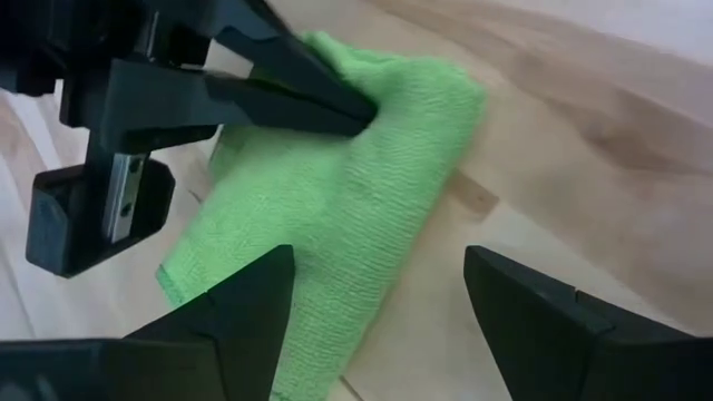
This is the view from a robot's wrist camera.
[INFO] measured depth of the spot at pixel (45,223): 0.12 meters
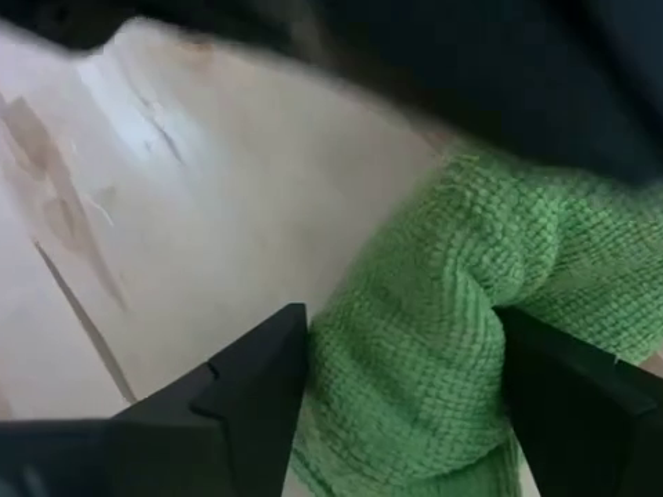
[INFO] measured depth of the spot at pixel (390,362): 0.09 meters
